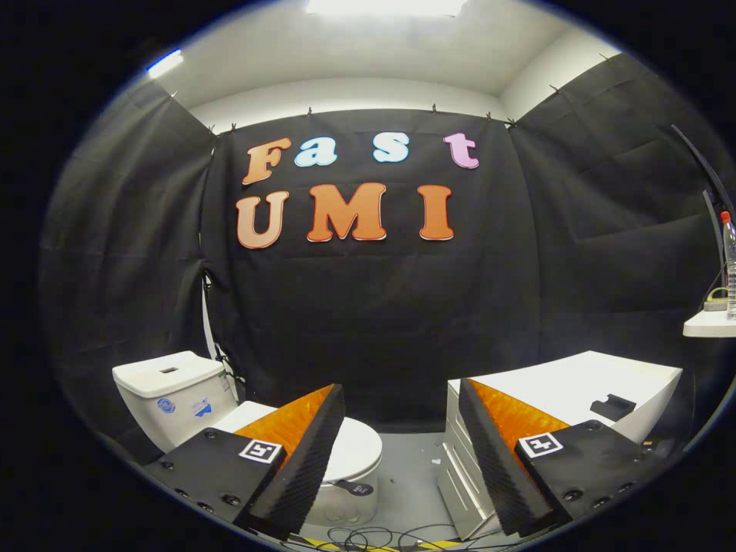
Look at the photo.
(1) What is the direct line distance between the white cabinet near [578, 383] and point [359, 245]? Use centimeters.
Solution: 108.9 cm
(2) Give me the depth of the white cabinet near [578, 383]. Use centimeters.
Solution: The depth is 40.0 cm.
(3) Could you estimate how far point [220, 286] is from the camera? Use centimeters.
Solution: I'd say 138.0 cm.
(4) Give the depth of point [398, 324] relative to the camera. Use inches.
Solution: Roughly 46.6 in from the viewpoint.
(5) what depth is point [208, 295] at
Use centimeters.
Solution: About 138.3 cm from the camera.
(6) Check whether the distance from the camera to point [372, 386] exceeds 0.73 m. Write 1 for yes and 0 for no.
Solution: 1
